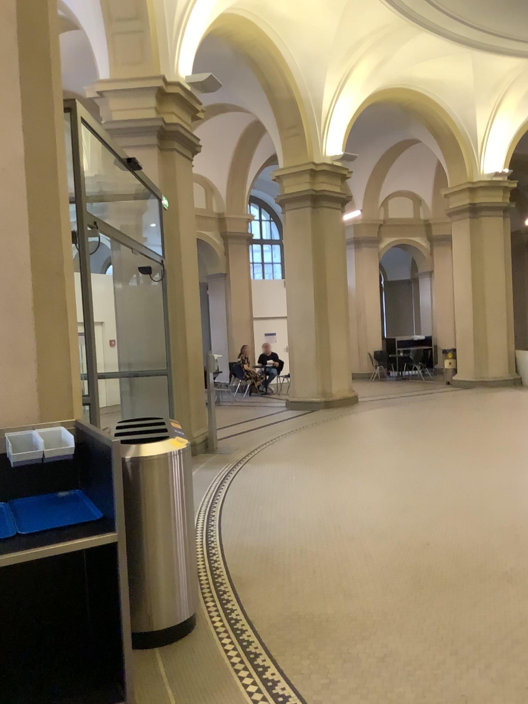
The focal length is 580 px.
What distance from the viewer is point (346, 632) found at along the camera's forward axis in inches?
116

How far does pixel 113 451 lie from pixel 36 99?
1908 millimetres

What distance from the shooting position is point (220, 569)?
377 centimetres

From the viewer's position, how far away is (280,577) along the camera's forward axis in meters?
3.64

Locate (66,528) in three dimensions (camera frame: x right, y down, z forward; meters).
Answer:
(-0.74, 0.67, 2.17)

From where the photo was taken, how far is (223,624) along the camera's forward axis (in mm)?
3098

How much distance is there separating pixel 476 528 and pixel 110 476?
3.10 m

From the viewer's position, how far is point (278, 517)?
4742mm

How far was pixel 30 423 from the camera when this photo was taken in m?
2.86

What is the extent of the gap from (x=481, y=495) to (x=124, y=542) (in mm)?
3683

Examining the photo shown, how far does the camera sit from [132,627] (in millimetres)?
2930

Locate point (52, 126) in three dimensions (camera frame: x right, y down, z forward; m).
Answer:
(-1.12, -1.17, 3.05)

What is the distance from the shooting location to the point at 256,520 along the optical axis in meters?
4.70

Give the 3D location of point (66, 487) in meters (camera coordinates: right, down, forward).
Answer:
(-0.94, 0.65, 2.75)

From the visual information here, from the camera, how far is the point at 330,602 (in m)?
3.28

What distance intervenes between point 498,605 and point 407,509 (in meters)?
1.61

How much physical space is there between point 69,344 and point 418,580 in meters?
2.46

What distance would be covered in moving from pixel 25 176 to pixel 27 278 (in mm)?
495
